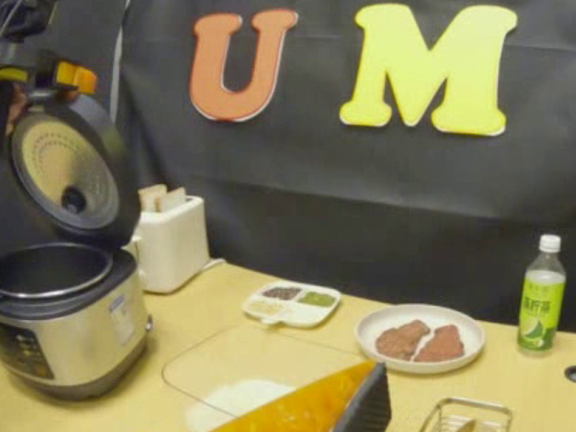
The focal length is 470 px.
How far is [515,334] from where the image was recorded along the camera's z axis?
0.648 metres

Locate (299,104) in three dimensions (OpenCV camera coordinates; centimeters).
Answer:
(1.4, -27.0, 97.9)

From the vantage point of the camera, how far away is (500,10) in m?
0.737

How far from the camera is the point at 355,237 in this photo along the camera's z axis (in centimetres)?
95.8

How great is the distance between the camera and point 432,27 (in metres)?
0.817

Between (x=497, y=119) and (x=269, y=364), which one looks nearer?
(x=269, y=364)

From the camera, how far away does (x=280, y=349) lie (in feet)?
2.175

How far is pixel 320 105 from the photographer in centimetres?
95.6

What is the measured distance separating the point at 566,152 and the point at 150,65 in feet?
3.483

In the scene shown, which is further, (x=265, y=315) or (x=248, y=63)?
(x=248, y=63)

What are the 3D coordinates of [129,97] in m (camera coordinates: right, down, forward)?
(-0.482, -0.346, 1.201)

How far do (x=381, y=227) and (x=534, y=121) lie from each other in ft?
1.280

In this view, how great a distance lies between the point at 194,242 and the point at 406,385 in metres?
0.556

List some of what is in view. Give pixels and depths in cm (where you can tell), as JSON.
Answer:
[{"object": "plate", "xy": [419, 339], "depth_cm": 64.5}, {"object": "rice cooker", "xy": [54, 316]}, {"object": "toaster", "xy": [170, 237], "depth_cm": 85.3}, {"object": "pale mat", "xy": [239, 374], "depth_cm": 59.6}, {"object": "green bottle", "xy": [539, 313], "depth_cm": 57.0}, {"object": "small divided dish", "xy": [290, 302], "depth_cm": 81.4}]

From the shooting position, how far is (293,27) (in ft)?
3.164

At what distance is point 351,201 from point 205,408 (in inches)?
23.00

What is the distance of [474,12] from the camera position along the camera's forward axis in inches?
30.13

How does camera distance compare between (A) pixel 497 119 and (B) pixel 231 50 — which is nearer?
(A) pixel 497 119
